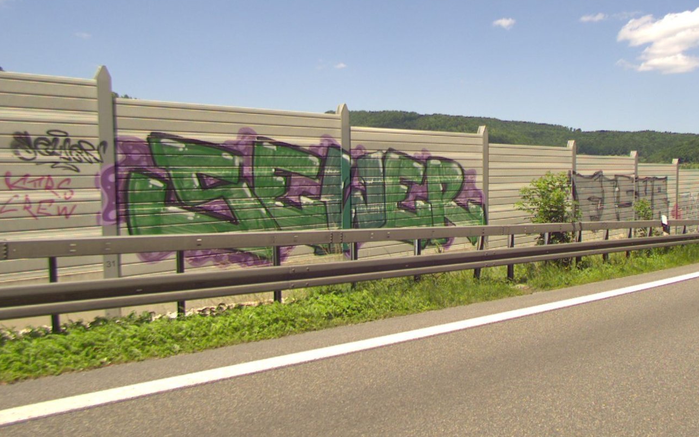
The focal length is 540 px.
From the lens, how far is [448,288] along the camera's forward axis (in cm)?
883

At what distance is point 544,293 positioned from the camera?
30.6 feet

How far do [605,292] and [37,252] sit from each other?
27.9 ft

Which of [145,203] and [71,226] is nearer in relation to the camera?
[71,226]

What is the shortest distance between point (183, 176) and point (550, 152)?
31.9ft

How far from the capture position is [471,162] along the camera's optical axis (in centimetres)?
1211

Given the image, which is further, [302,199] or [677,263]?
[677,263]

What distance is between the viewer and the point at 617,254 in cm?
1408

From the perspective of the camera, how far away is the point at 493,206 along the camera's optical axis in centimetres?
1270

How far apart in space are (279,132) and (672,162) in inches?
652

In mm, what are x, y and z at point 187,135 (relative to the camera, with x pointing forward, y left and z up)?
(8425, 2438, 1217)

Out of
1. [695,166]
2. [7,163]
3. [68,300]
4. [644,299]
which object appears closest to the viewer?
[68,300]

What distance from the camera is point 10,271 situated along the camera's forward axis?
7240 millimetres

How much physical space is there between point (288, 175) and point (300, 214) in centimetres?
70

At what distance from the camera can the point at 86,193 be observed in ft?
25.0

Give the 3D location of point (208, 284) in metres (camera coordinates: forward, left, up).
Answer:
(6.73, 1.68, -0.76)

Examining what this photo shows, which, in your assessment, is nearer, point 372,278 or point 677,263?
point 372,278

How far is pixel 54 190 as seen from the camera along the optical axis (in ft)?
24.5

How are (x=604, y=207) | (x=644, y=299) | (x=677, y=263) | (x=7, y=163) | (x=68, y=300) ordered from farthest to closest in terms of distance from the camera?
1. (x=604, y=207)
2. (x=677, y=263)
3. (x=644, y=299)
4. (x=7, y=163)
5. (x=68, y=300)

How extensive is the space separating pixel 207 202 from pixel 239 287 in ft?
7.34

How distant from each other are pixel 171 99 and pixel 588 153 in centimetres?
1192

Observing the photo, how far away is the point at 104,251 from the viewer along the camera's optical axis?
20.2 feet

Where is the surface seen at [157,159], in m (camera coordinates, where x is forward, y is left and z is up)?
(8.16, 2.77, 0.84)
